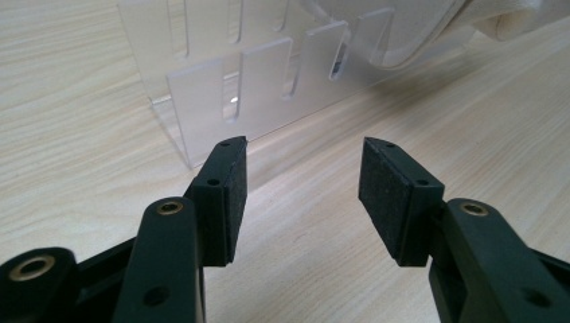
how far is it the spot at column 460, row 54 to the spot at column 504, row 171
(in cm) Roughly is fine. I'd say 14 cm.
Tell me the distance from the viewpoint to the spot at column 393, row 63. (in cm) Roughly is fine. I'd say 19 cm.
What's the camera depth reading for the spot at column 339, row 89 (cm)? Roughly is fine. The spot at column 339, row 89 sits about 21 cm away.
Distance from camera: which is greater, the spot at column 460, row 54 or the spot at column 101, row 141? The farther one is the spot at column 460, row 54.
